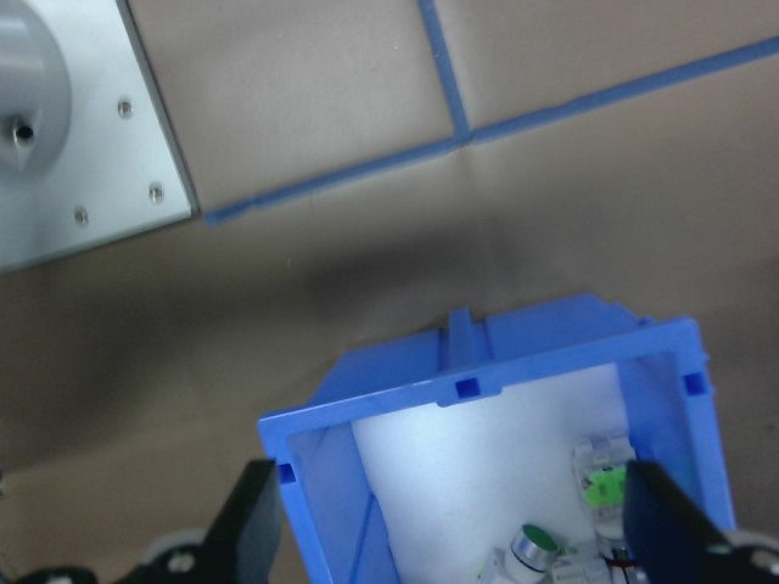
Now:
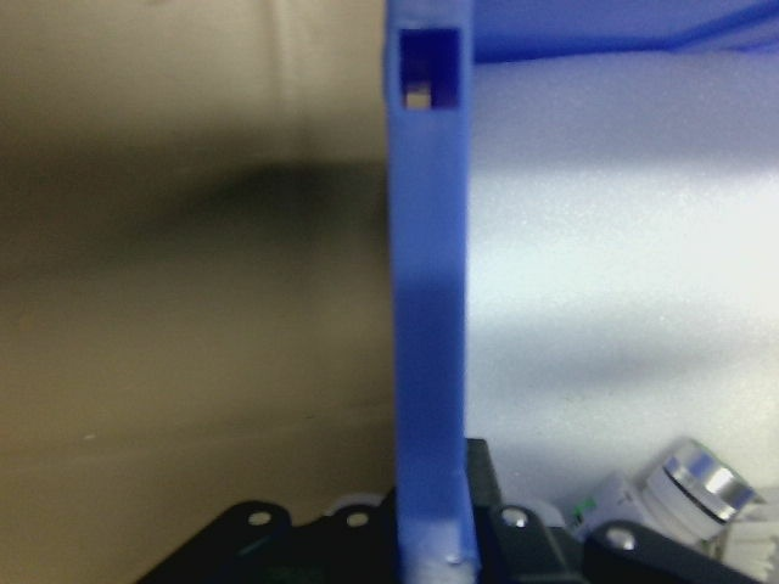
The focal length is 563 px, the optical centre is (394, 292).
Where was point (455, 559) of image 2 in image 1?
out of view
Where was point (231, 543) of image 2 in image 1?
on the gripper
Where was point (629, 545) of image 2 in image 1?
on the gripper
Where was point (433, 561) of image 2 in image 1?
out of view
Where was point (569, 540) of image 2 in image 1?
on the gripper
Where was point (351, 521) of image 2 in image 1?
on the gripper
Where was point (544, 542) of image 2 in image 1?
on the gripper
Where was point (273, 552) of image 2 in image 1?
on the gripper
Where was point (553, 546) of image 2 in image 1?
on the gripper
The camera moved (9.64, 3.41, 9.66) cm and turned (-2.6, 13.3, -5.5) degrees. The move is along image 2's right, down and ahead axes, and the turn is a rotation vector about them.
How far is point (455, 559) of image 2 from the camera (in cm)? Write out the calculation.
In image 1: out of view, so can't triangulate
Depth by eye: about 9.8 cm
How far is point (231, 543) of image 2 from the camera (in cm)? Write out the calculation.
In image 1: it moves with the camera, so can't triangulate
Depth by eye: about 10.5 cm
